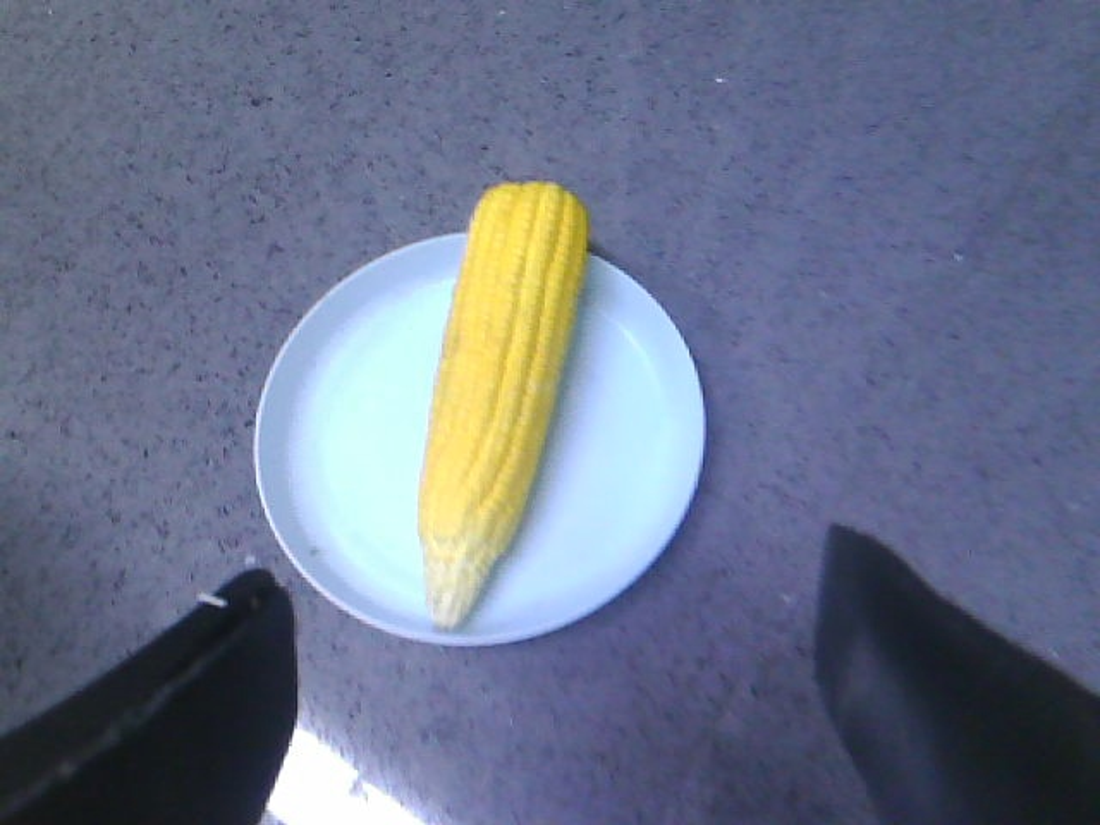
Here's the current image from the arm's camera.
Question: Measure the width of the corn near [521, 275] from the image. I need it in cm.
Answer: Somewhere near 4.6 cm.

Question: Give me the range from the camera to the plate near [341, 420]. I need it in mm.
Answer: Estimated at 361 mm.

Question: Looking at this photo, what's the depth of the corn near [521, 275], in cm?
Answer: 32.5 cm or so.

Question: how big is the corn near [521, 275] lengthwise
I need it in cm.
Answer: About 17.6 cm, I think.

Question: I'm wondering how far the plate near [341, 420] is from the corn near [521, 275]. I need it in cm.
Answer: About 10.3 cm, straight-line.

